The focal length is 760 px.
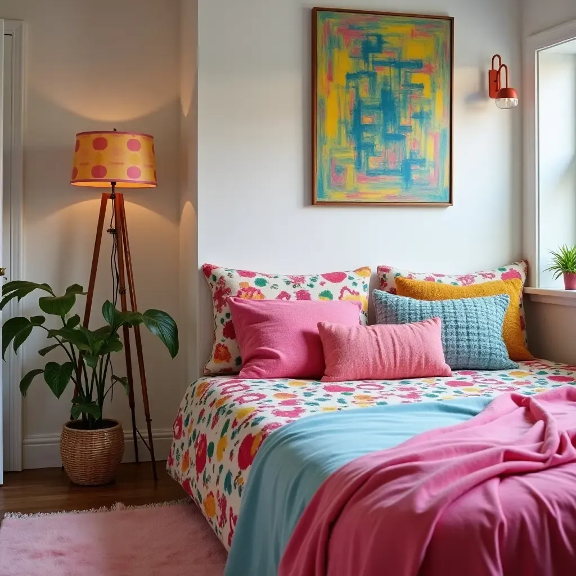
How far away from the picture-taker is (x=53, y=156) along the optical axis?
3586 mm

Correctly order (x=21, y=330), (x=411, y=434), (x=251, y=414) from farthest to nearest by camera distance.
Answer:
(x=21, y=330) > (x=251, y=414) > (x=411, y=434)

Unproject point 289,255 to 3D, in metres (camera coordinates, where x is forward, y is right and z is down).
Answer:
(3.38, 0.01, -0.15)

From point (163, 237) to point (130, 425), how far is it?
937mm

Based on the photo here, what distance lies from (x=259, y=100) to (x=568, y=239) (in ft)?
5.26

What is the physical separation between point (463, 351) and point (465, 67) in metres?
1.38

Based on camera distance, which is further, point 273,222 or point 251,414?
point 273,222

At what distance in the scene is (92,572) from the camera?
93.0 inches

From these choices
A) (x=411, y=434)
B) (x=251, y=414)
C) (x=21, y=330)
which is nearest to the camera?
(x=411, y=434)

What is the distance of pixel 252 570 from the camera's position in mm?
1967

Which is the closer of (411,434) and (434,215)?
(411,434)

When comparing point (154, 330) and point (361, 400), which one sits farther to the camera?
point (154, 330)

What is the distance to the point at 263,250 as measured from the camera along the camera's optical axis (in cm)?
335

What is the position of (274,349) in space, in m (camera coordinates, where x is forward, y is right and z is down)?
(2.92, -0.05, 0.24)

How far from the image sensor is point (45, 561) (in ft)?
8.01

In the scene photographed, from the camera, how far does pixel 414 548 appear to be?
130cm

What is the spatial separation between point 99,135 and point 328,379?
1.45m

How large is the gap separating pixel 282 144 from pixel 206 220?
0.49 meters

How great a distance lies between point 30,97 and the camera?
3.56m

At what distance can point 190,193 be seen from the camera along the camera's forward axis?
344cm

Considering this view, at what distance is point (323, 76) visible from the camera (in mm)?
3373

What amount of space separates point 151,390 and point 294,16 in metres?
1.88

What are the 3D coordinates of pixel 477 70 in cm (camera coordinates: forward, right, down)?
(358, 90, -103)
